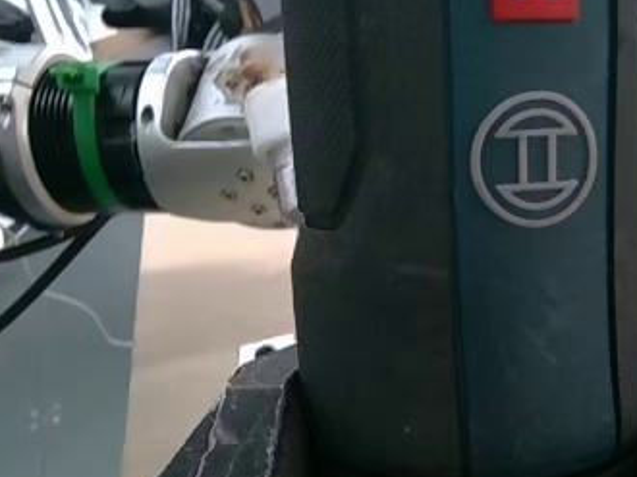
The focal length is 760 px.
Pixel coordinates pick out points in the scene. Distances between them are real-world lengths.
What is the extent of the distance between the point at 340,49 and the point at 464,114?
12mm

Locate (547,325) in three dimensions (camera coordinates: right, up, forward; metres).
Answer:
(0.020, -0.008, 0.064)

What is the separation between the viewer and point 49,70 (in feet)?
0.94

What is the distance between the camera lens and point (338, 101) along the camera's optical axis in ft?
0.22

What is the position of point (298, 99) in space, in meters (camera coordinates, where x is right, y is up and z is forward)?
(-0.002, 0.013, 0.072)

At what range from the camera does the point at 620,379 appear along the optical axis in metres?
0.07

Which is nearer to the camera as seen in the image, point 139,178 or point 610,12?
point 610,12

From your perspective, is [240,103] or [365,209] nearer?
[365,209]

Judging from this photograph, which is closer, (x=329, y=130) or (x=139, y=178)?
(x=329, y=130)

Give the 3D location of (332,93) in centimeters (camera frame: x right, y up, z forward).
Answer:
(0.1, 1.3, 6.8)

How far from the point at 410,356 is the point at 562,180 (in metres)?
0.02

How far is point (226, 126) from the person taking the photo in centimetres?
26.0

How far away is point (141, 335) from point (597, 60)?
28.7 cm

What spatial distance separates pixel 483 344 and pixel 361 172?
1.8 centimetres

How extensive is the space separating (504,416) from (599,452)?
11 mm

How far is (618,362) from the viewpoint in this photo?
67 mm

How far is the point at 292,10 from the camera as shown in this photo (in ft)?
0.23

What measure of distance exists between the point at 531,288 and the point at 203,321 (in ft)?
0.90

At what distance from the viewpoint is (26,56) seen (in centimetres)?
28.9

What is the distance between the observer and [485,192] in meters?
0.06

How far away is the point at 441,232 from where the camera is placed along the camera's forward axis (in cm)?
6.5
